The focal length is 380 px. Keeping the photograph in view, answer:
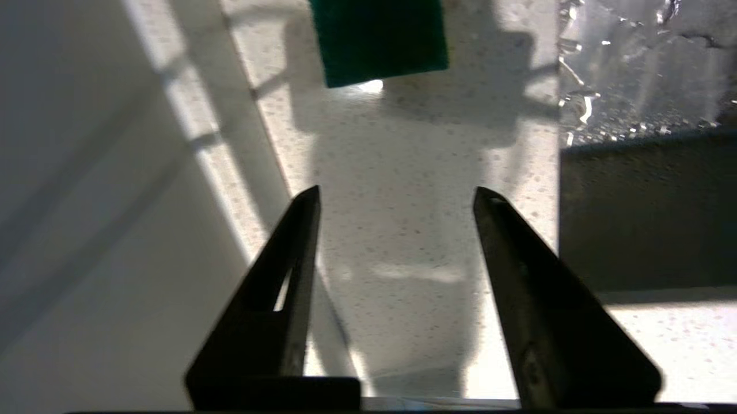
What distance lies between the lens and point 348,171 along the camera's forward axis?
0.723 ft

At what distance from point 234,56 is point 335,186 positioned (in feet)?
0.291

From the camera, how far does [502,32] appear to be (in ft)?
0.558

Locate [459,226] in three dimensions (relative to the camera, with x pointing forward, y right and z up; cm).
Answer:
(22.7, 5.4, -0.9)

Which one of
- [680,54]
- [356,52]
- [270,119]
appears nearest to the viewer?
[356,52]

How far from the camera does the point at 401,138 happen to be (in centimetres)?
20.5

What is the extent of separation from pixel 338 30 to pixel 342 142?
6.5 centimetres

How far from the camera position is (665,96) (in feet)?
1.202

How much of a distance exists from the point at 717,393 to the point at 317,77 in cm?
34.9

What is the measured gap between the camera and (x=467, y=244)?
0.768 ft

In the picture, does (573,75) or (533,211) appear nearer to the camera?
(533,211)

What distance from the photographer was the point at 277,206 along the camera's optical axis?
0.712 ft

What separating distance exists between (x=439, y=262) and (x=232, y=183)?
5.41 inches

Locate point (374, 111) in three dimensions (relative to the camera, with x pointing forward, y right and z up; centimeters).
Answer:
(19.9, 0.2, 5.4)

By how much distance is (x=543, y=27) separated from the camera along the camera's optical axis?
0.166 meters

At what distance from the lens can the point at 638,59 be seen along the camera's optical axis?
14.41 inches

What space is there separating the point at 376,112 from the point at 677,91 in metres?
0.345

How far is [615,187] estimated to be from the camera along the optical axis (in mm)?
391

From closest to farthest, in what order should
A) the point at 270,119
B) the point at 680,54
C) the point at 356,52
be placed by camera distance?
the point at 356,52
the point at 270,119
the point at 680,54

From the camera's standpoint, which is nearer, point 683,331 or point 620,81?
point 683,331

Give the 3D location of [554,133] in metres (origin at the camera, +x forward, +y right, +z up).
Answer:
(0.188, 0.093, 0.040)

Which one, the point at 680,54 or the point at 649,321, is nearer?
the point at 649,321

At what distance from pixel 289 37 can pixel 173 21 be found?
0.178 ft
